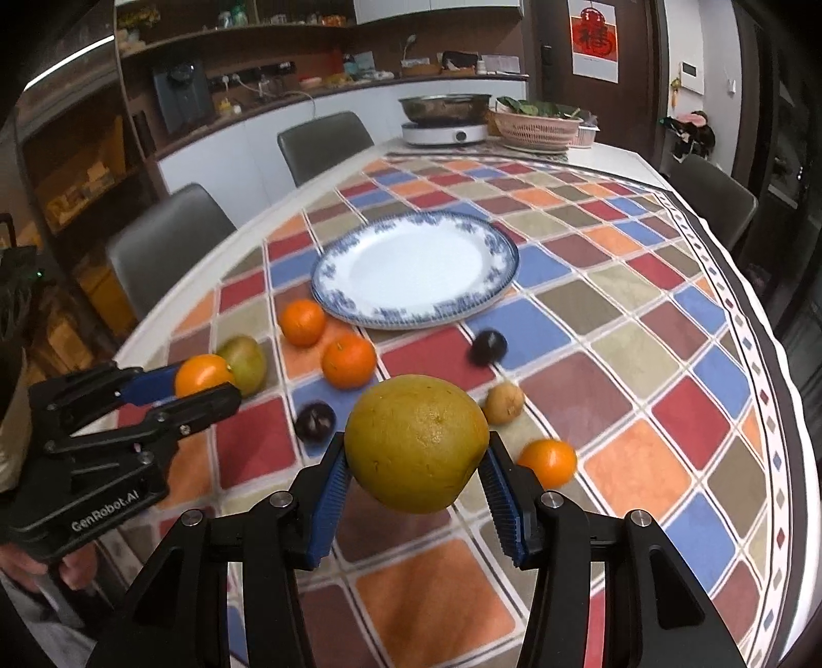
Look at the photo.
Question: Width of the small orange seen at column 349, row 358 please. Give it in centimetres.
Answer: Best guess: 3.9 centimetres.

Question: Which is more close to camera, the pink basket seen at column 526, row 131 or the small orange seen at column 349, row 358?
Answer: Closer: the small orange

